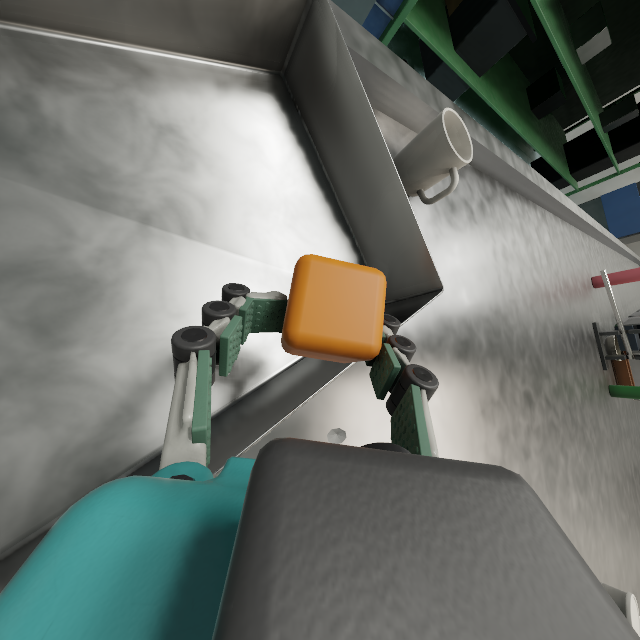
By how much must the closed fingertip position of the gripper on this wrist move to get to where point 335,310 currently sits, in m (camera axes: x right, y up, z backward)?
(0.010, 0.001, 0.040)

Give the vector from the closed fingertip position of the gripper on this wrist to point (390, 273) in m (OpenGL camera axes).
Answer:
(0.103, 0.062, -0.180)

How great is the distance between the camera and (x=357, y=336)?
109 millimetres

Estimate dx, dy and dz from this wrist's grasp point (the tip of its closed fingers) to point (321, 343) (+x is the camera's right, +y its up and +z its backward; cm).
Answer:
(0.4, -1.5, 4.4)

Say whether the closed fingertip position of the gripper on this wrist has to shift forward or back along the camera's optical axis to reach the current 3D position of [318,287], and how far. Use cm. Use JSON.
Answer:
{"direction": "back", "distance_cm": 3.9}

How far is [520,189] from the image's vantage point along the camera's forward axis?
0.80 meters

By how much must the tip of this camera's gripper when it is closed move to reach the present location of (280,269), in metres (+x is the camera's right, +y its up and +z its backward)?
(-0.044, 0.056, -0.126)

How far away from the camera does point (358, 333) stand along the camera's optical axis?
0.358ft

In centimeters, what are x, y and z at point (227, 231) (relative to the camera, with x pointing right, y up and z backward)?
(-9.9, 9.5, -24.8)

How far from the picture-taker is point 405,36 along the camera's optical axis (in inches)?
102.32

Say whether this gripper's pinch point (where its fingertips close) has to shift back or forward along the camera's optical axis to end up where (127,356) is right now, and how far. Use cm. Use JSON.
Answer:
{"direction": "forward", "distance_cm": 4.0}

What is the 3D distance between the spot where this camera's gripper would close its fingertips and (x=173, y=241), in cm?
16.8

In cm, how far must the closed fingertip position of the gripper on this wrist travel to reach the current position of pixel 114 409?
17.6

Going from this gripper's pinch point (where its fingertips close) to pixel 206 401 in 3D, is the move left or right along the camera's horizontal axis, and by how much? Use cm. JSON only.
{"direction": "left", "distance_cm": 2.9}

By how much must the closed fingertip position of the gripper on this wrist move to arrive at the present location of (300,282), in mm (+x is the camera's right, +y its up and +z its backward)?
(-6, 14, 39)

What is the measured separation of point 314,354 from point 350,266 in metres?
0.05

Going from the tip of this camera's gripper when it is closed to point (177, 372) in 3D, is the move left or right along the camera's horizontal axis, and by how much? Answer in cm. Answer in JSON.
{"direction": "left", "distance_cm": 4.6}

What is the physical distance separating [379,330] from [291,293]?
0.152ft

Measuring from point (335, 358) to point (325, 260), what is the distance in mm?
51

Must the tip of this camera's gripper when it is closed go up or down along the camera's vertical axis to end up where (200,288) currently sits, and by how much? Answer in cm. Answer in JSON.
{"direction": "up", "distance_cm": 2.7}
